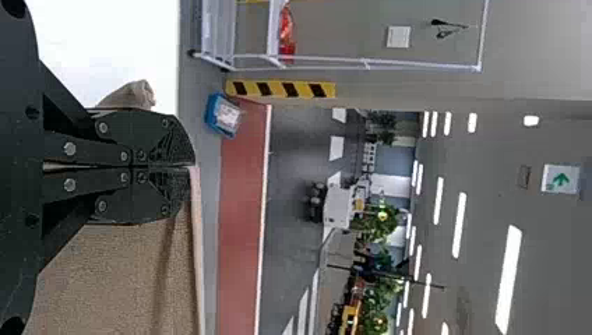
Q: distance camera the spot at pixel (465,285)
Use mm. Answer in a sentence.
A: The spot at pixel (465,285) is at a depth of 5036 mm.
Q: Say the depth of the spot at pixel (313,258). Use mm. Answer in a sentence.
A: Relative to the camera, the spot at pixel (313,258) sits at a depth of 6078 mm.
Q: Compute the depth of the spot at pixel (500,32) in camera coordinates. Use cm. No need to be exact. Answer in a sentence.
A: The distance from the camera to the spot at pixel (500,32) is 164 cm.
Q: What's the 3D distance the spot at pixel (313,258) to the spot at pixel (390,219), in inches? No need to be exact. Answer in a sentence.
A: The actual distance between the spot at pixel (313,258) and the spot at pixel (390,219) is close to 158 in.
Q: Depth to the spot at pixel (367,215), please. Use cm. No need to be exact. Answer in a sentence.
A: The camera sees the spot at pixel (367,215) at a depth of 918 cm.
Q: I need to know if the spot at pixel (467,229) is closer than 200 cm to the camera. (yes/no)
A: No.
